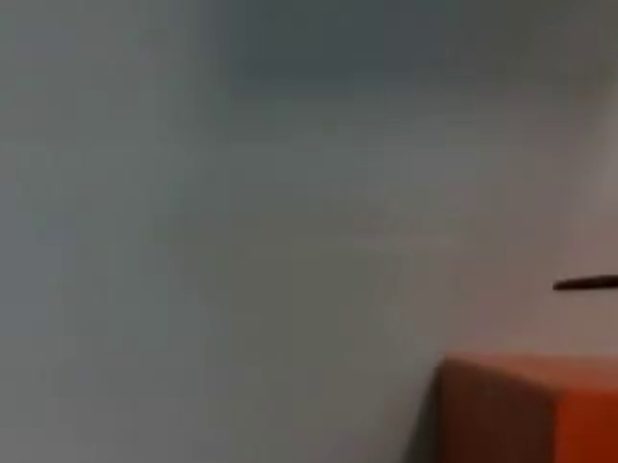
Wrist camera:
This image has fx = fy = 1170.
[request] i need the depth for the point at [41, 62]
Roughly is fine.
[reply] 6 in.
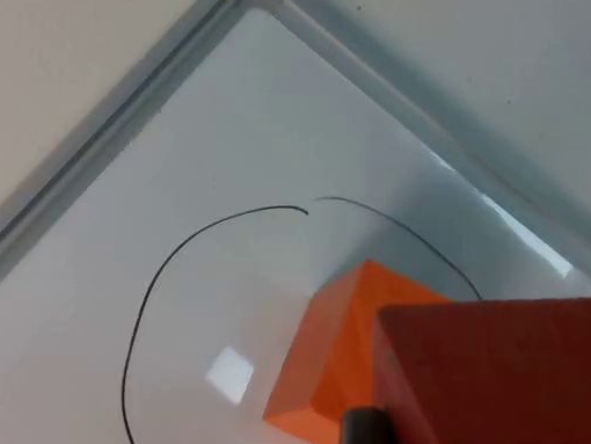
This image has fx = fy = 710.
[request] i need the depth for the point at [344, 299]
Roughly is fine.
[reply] 9 in.
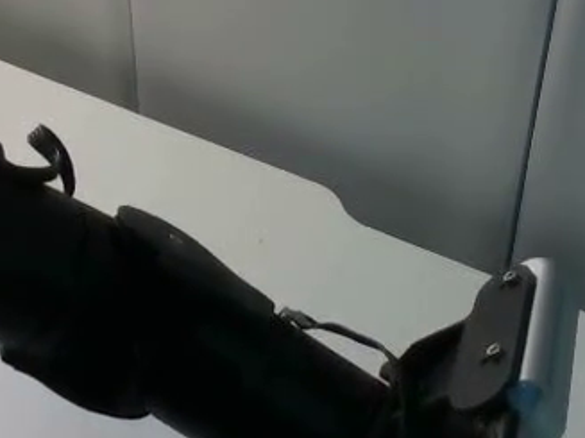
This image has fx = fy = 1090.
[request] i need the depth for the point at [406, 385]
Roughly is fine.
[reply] 15 in.
